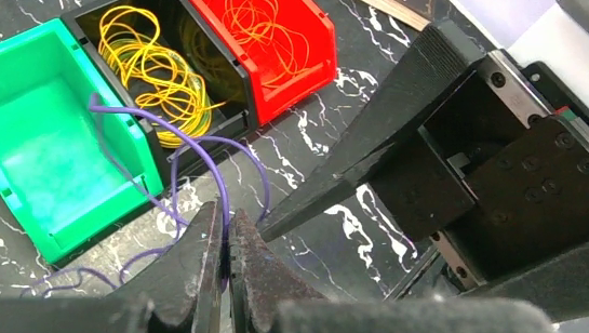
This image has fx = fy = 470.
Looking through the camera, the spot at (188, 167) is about 0.439 m away.
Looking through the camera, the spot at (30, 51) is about 0.391 m away.
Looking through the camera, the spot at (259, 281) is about 0.082 m away.
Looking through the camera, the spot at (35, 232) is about 0.350 m away.
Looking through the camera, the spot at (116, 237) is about 0.428 m away.
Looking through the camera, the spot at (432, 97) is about 0.177 m away.
